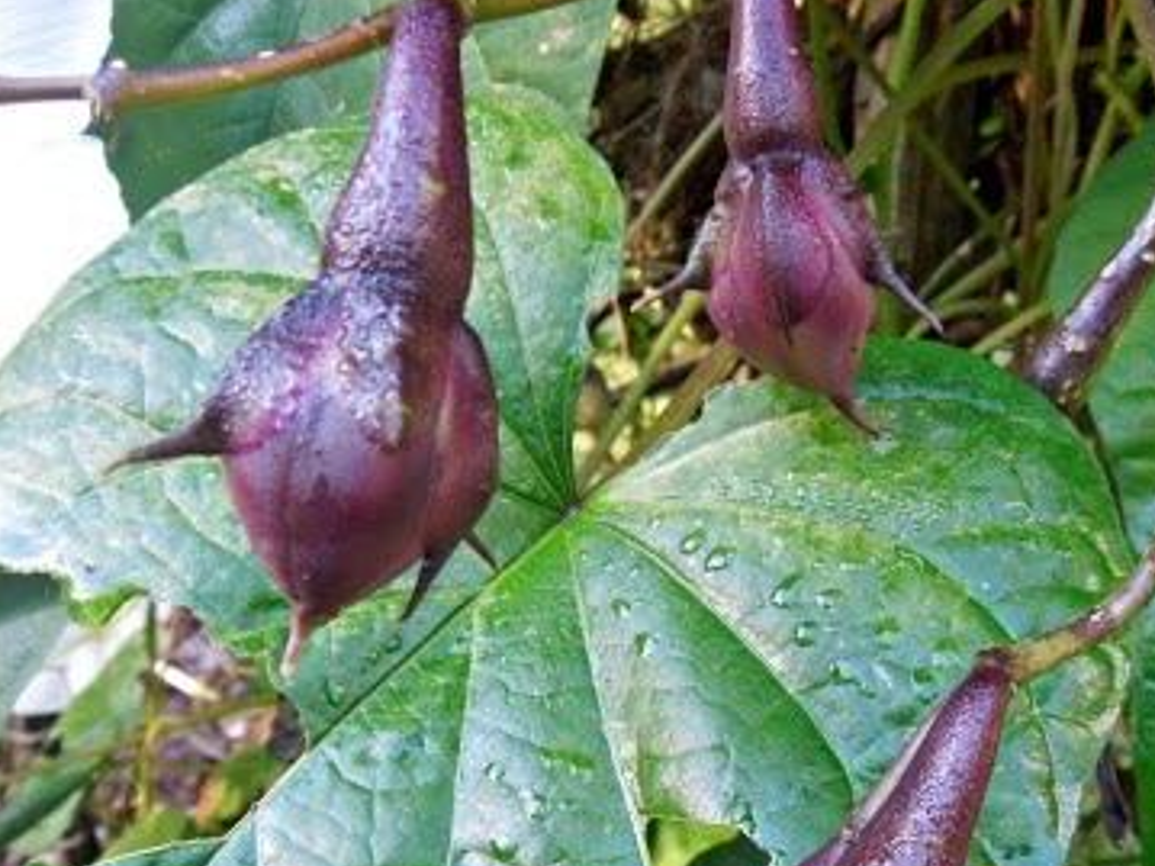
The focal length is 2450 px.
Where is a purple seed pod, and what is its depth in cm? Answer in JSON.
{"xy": [365, 362], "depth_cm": 21.2}
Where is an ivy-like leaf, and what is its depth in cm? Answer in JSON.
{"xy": [493, 719], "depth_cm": 28.7}
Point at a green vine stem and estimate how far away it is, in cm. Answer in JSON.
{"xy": [374, 27], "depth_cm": 23.6}
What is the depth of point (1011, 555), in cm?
28.0
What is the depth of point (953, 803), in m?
0.223
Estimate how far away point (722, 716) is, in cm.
28.1
